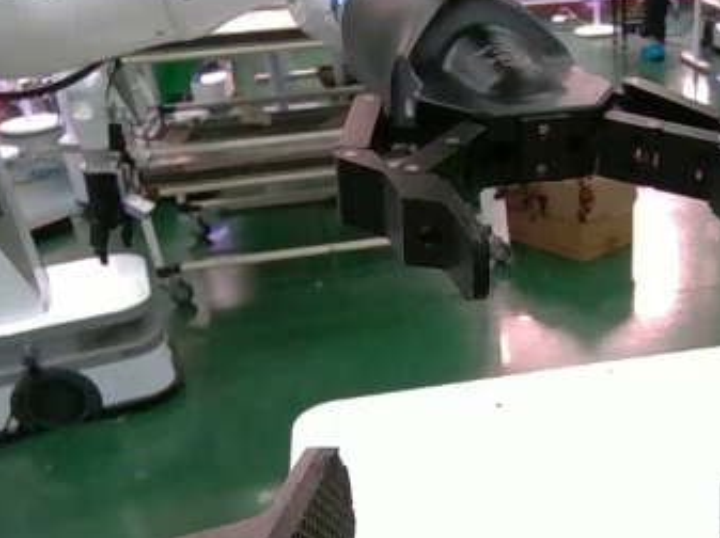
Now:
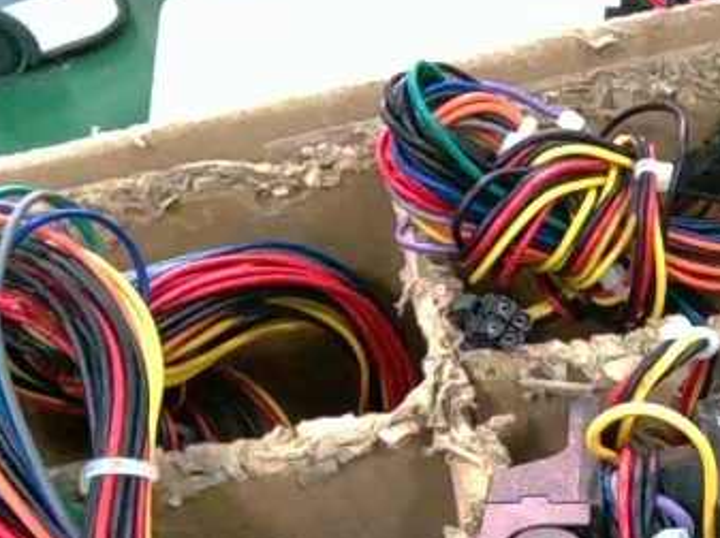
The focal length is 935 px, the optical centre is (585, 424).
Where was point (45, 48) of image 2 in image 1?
[107, 403]
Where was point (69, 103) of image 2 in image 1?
[119, 450]
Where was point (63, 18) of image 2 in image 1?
[128, 381]
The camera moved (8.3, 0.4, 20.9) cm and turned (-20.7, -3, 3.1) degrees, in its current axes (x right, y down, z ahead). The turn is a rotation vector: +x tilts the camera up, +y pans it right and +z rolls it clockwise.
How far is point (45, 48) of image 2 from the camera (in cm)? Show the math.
Same point in image 1: (107, 403)
Lens distortion: small
Without the rotation = (107, 403) rotated by (20.7, 3, -3.1) degrees = (126, 79)
Disparity in x = 126 − 45 = 81 px
Pixels from centre = 126 − 585 = -459 px
Depth = (focal length × move right − pixels from centre × move ahead) ÷ disparity = (935 × 8.3 − (-459) × 20.9) ÷ 81 = (7760.5 − (-9593.1)) ÷ 81 = 17353.6 ÷ 81 = 214.2 cm
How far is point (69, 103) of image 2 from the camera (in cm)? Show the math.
Same point in image 1: (119, 450)
Lens distortion: small
Without the rotation = (119, 450) rotated by (20.7, 3, -3.1) degrees = (150, 129)
Disparity in x = 150 − 69 = 81 px
Pixels from centre = 150 − 585 = -435 px
Depth = (focal length × move right − pixels from centre × move ahead) ÷ disparity = (935 × 8.3 − (-435) × 20.9) ÷ 81 = (7760.5 − (-9091.5)) ÷ 81 = 16852 ÷ 81 = 208.0 cm
